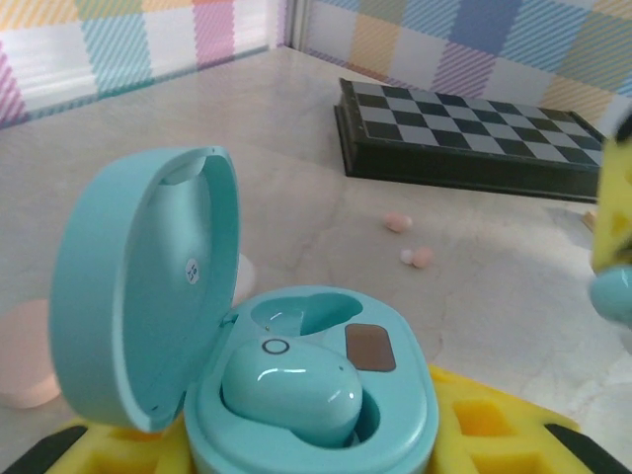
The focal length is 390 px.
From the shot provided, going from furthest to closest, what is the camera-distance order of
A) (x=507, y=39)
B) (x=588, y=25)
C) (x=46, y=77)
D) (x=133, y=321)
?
(x=507, y=39)
(x=588, y=25)
(x=46, y=77)
(x=133, y=321)

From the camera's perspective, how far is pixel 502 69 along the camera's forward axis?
62.4 centimetres

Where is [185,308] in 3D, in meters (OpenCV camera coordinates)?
(-0.027, 0.015, 0.084)

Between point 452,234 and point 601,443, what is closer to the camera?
point 601,443

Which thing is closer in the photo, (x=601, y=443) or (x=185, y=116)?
(x=601, y=443)

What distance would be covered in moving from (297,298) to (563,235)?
1.355 feet

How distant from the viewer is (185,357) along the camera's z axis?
0.247 ft

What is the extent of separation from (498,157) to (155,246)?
0.433m

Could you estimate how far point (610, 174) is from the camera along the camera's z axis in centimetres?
10.3

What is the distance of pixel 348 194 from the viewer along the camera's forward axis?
0.403 meters

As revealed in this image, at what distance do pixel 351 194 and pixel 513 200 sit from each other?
194 millimetres

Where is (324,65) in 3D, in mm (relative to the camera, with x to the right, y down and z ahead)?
(25, -306, 686)

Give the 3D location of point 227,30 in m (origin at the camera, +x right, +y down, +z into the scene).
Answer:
(-0.138, -0.346, 0.640)

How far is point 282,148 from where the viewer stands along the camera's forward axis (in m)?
0.451

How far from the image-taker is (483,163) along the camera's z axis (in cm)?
42.5

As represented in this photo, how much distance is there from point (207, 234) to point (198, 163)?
0.023 metres

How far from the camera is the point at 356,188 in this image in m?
0.413

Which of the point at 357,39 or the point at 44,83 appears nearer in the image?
the point at 44,83

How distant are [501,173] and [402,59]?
0.374 meters

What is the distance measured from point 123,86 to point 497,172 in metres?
0.492

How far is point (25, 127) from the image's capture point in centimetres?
40.8

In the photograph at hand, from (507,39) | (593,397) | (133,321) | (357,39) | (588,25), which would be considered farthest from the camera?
(357,39)

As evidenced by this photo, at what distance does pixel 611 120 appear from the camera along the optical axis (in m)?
0.577
